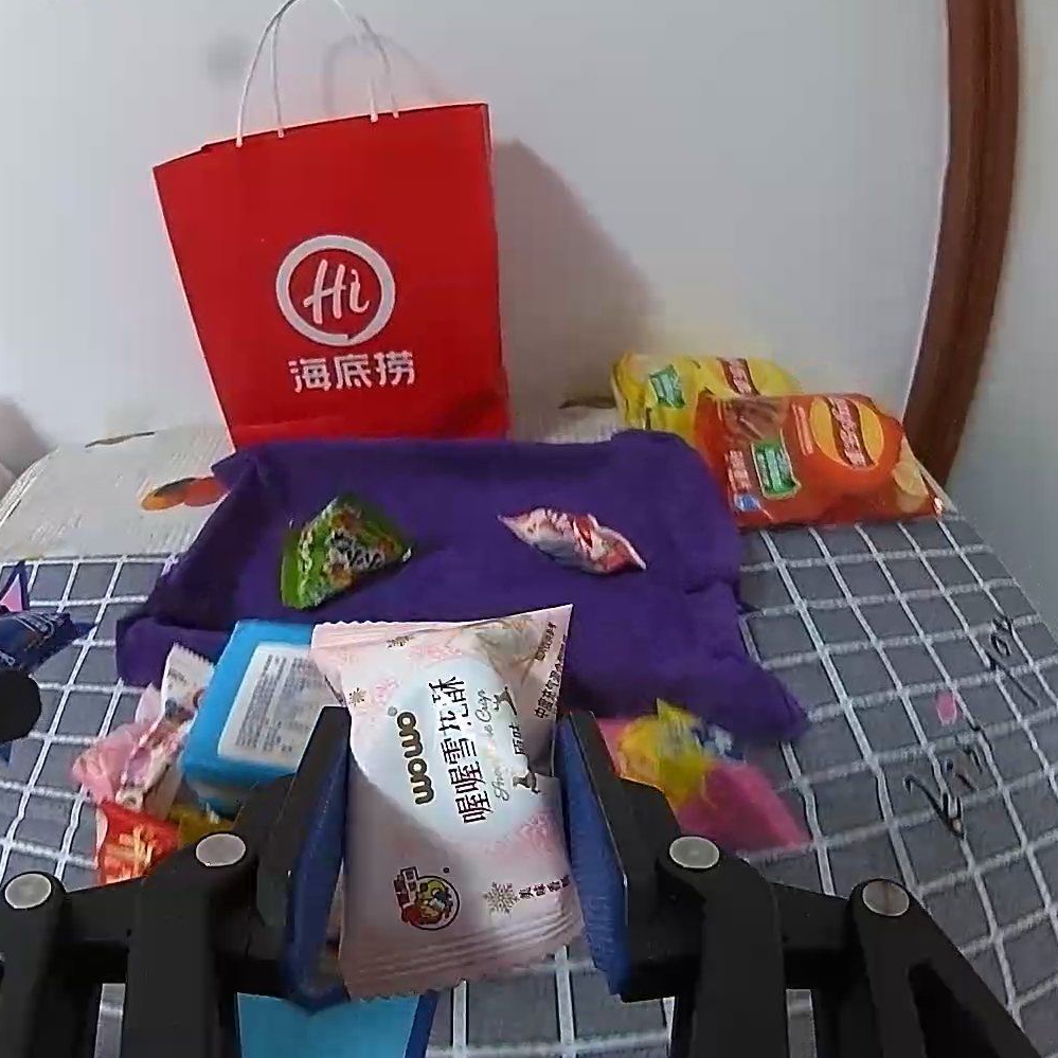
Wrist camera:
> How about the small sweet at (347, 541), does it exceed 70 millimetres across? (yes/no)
No
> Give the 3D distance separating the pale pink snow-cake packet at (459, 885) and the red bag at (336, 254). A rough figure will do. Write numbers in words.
Four hundred seven millimetres
